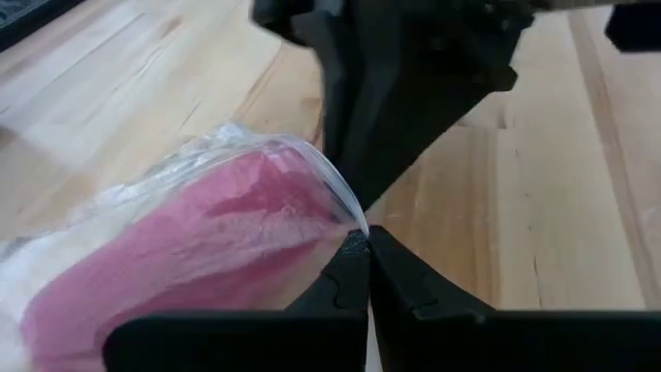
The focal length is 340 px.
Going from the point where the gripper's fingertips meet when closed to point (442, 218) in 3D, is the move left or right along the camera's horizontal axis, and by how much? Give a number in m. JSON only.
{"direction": "right", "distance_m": 0.042}

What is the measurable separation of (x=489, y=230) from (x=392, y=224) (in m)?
0.044

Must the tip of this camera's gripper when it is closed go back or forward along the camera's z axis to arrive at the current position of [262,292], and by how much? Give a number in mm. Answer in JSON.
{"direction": "forward", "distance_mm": 33}

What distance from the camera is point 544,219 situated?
0.152 m

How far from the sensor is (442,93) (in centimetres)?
11.9

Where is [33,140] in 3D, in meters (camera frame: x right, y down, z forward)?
(-0.234, -0.038, 0.258)

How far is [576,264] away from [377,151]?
9.8cm

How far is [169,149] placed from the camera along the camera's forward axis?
225 mm

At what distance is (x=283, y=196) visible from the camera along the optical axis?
142mm

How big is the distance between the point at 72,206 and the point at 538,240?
257mm

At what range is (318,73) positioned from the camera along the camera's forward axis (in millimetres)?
257

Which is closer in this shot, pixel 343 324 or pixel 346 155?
pixel 343 324

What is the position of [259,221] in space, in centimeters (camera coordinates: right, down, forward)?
(-3.2, 1.4, 14.7)

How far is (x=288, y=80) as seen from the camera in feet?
0.845

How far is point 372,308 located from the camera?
88 millimetres

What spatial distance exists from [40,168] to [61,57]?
7.59 inches

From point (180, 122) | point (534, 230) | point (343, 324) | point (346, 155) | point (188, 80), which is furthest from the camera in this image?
point (188, 80)

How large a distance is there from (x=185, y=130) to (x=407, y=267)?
0.684 ft

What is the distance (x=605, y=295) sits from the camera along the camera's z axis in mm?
128

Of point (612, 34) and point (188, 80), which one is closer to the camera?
point (612, 34)

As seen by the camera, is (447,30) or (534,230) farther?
(534,230)

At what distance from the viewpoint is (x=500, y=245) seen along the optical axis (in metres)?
0.148

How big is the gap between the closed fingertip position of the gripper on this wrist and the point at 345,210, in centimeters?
2.3

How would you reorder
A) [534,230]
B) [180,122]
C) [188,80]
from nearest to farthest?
[534,230], [180,122], [188,80]

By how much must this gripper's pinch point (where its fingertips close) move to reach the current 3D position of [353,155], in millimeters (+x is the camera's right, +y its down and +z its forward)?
(-3, -31, 14)

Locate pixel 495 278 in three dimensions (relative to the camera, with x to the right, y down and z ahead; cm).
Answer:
(6.8, 3.7, 13.9)

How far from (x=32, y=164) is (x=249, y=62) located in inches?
6.95
